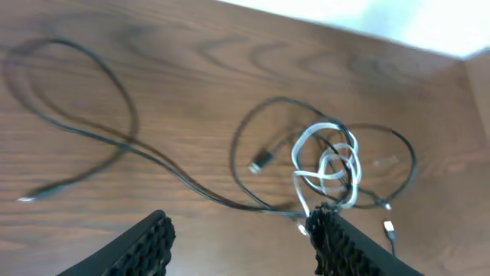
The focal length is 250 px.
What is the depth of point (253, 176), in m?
0.379
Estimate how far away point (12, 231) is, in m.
0.247
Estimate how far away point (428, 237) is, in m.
0.528
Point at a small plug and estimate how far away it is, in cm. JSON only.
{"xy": [264, 157], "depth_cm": 39.3}
